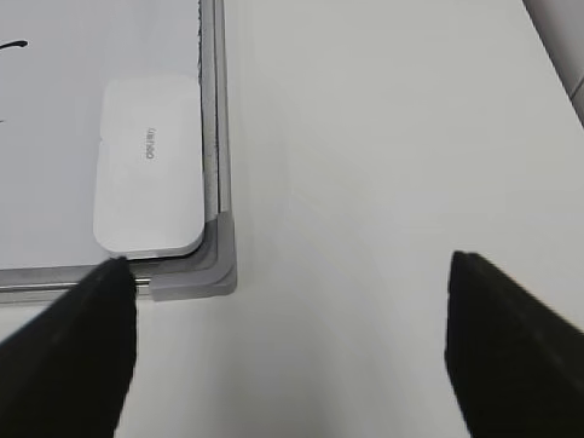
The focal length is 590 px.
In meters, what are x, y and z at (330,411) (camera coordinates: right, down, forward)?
(0.020, 0.099, 0.318)

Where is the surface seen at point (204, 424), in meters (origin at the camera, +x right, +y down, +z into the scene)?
(-0.044, 0.103, 0.311)

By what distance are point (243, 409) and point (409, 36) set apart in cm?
31.4

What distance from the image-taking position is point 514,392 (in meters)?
0.09

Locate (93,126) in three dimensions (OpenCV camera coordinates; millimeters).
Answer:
(-132, -62, 394)

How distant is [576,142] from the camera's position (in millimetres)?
424

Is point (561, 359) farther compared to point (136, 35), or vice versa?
point (136, 35)

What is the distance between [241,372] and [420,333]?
10.2 centimetres

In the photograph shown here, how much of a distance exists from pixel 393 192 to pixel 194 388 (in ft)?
0.57

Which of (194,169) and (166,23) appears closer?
(194,169)

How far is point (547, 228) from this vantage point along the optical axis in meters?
0.38

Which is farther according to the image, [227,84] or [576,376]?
[227,84]

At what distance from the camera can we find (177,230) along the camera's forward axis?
13.04 inches

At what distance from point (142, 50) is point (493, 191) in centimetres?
27.1

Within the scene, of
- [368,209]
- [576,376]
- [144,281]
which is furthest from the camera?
[368,209]

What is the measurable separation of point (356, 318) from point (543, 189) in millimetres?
163

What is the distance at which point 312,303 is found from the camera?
13.66 inches

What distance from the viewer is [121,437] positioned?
305mm

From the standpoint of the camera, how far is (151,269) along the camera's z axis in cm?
33.5

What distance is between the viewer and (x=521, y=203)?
393 millimetres

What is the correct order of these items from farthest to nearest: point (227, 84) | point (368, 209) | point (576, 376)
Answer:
point (227, 84) > point (368, 209) > point (576, 376)

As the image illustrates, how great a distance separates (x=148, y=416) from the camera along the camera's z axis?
12.23 inches

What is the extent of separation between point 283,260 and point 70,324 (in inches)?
10.58
